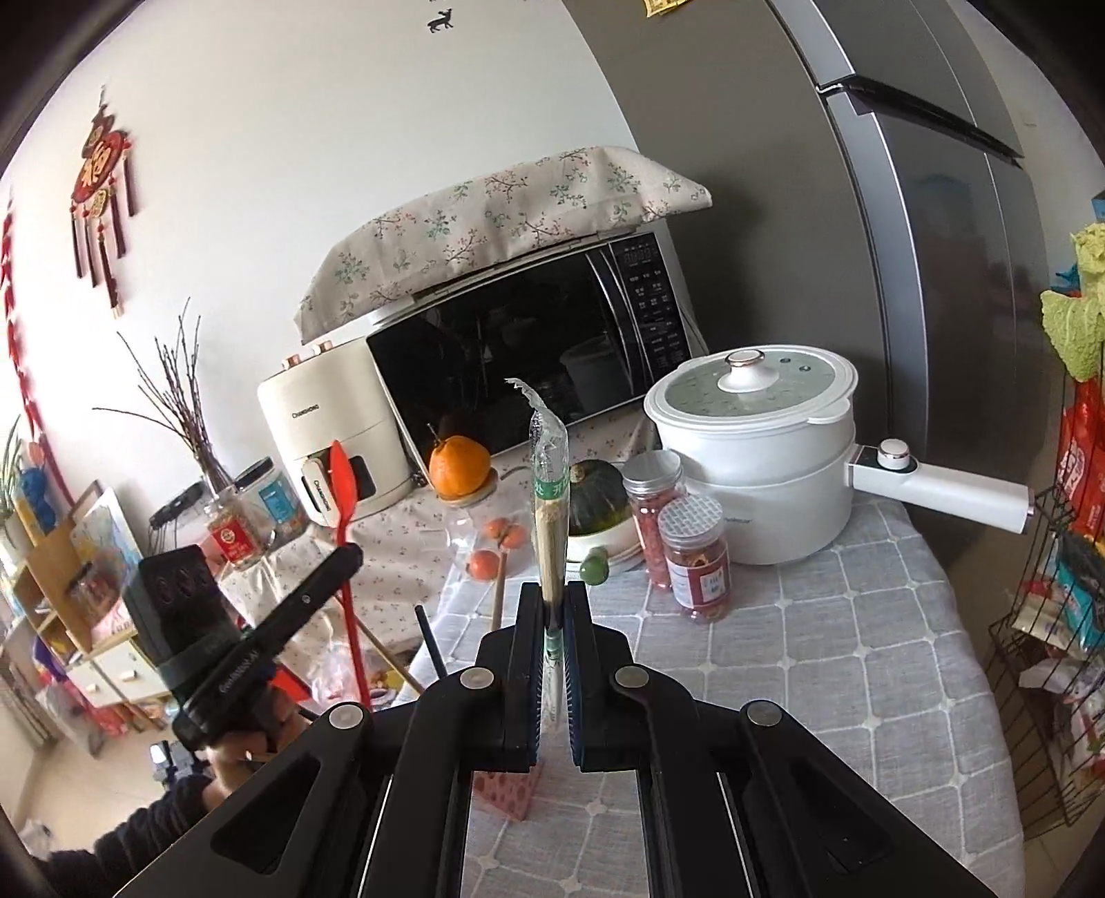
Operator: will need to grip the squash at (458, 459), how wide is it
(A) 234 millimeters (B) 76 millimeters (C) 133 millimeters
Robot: B
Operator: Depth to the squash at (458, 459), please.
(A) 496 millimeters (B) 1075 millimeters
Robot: A
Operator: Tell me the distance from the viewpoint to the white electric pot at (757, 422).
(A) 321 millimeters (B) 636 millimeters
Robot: A
